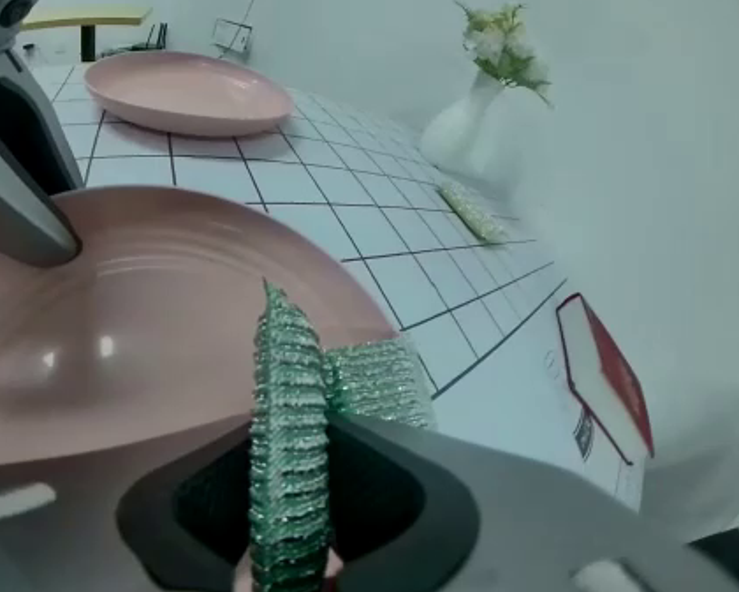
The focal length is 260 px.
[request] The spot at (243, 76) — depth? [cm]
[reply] 28 centimetres
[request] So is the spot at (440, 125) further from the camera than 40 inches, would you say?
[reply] No
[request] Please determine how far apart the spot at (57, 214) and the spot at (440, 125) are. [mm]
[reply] 568 millimetres
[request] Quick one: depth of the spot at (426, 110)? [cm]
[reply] 80 centimetres
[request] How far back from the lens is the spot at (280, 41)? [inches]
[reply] 49 inches
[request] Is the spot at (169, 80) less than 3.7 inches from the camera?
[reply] No
